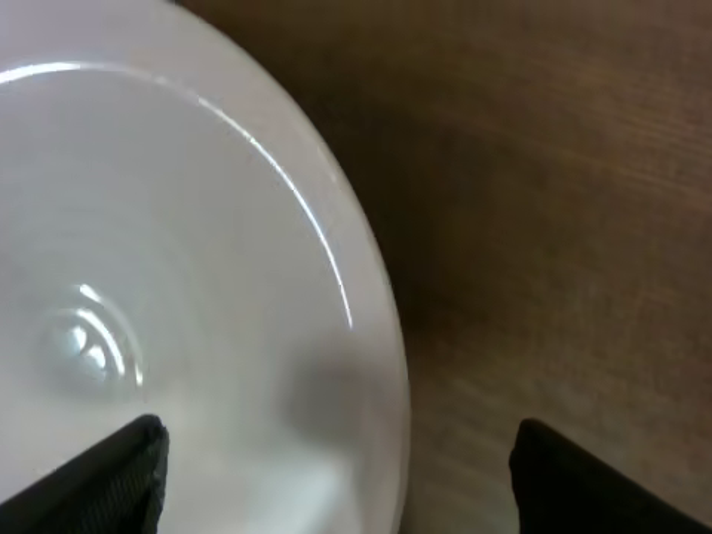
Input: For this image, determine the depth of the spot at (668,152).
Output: 13.6 centimeters
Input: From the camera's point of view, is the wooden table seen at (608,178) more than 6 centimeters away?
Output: yes
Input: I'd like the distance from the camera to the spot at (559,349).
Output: 13.4 centimeters
